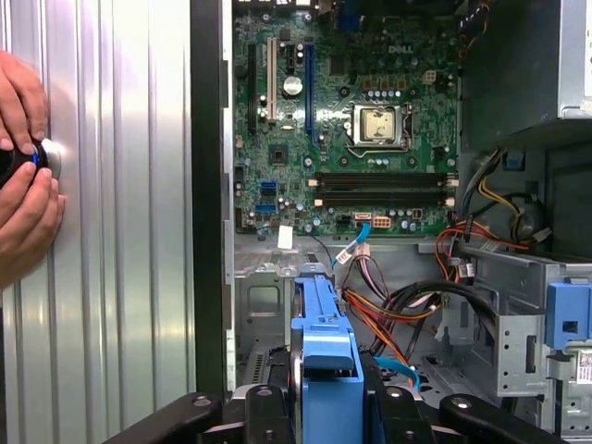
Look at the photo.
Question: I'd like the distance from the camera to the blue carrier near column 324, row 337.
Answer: 130 millimeters

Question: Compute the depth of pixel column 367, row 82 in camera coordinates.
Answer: 392 millimeters

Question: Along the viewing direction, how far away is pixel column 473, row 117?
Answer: 382 millimeters

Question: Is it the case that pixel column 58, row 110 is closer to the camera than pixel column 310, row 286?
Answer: no

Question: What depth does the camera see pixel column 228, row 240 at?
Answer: 251 millimeters

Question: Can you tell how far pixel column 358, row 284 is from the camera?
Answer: 409 millimeters

